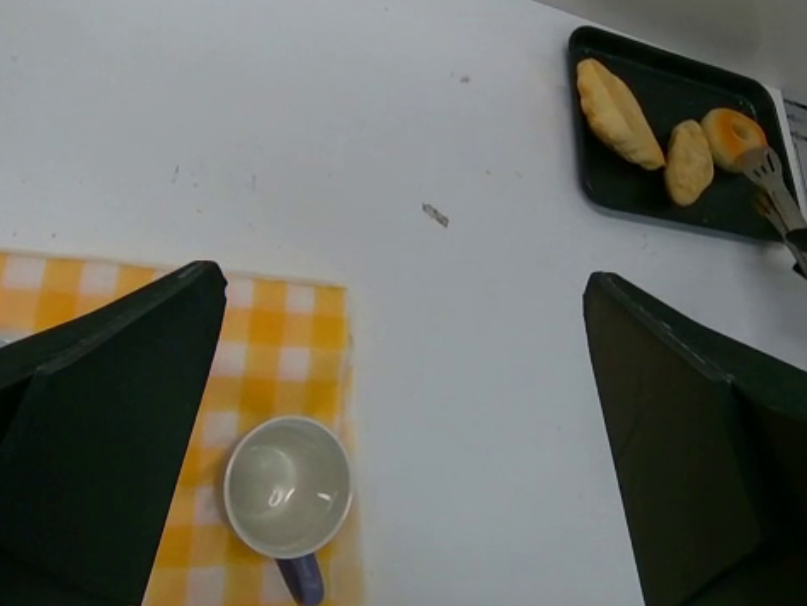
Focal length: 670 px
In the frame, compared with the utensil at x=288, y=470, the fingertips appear higher.
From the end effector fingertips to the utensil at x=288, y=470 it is 0.35 meters.
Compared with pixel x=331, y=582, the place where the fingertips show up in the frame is higher.
